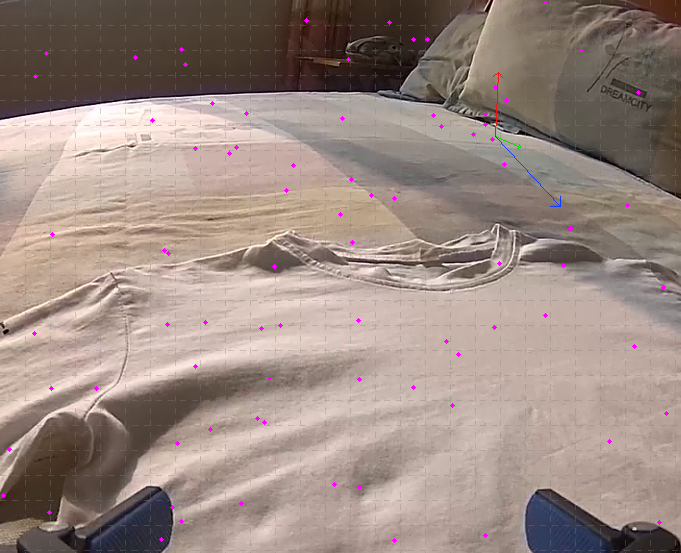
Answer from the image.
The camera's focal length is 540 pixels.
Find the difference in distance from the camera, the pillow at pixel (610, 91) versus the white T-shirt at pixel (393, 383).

About 22.8in

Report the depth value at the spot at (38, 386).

About 9.5in

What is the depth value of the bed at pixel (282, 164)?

About 25.6in

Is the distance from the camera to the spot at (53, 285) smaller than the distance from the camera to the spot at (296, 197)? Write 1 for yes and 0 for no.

1

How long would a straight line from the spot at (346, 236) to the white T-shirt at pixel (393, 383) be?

About 7.9in

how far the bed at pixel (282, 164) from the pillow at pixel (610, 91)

About 24.2in

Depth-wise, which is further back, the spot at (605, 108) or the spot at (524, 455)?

The spot at (605, 108)

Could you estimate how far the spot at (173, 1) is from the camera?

About 83.4in

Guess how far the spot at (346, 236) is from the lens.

About 17.7in

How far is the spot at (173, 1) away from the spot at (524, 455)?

About 96.4in

